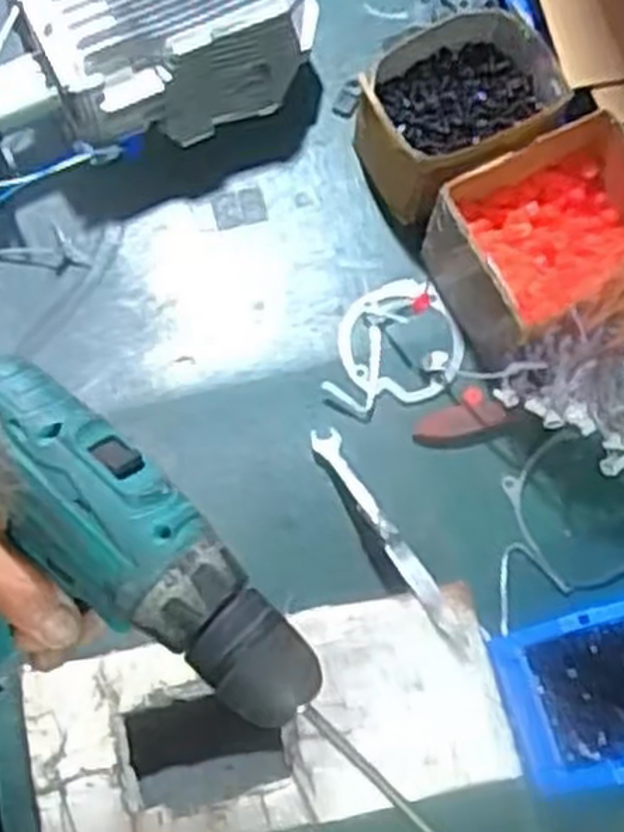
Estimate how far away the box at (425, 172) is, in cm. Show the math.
Edges: (362, 170), (544, 38)
True size ≈ 18.4 cm
Apparent size = √((544 − 362)² + (170 − 38)²) = 225 px
Focal length ≈ 1000 px
Depth = focal length × true size ÷ apparent size = 1000 × 18.4 ÷ 225 = 81.8 cm
